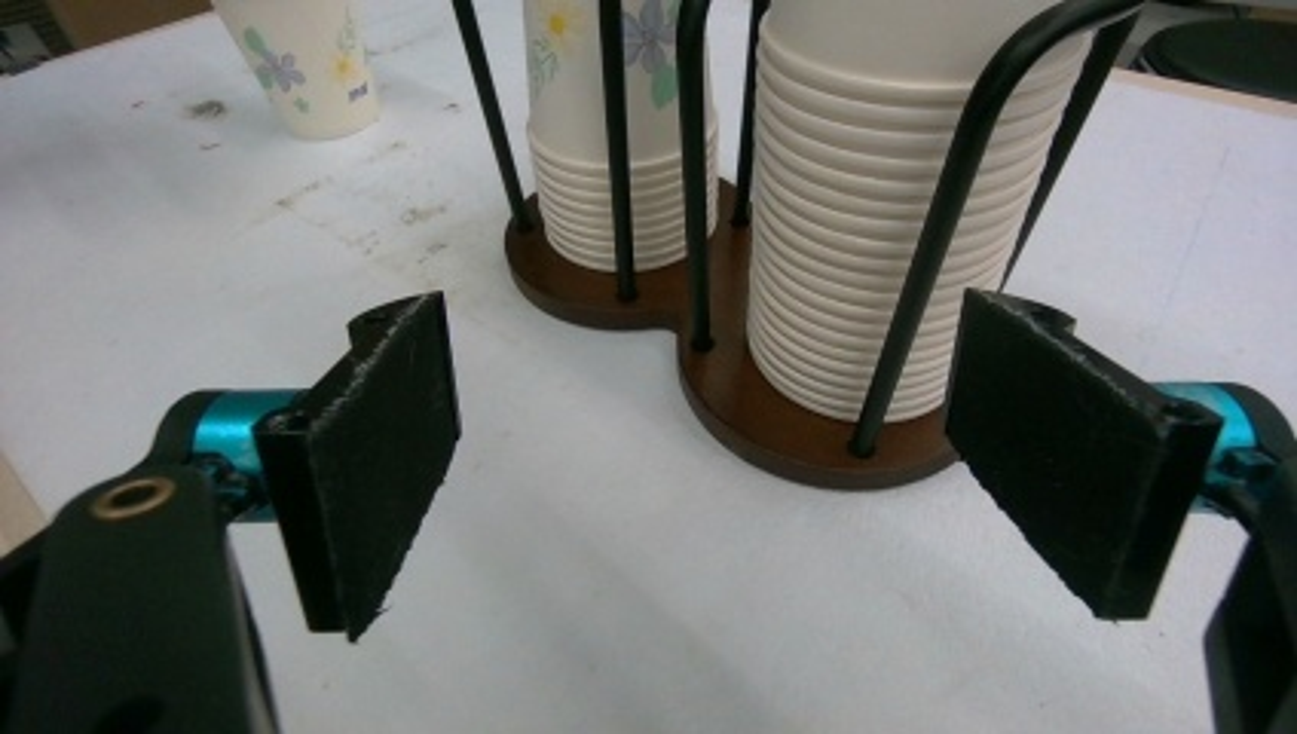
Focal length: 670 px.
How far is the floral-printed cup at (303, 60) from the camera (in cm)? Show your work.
Real size ≈ 5.8 cm
Endpoints: (255, 75), (360, 44)
Apparent size = √((360 - 255)² + (75 - 44)²) = 109 px
Depth = focal length × real size / apparent size = 670 × 5.8 / 109 = 35.7 cm
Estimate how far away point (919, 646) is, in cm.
16.7
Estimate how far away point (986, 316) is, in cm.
9.7
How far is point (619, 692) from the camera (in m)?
0.16
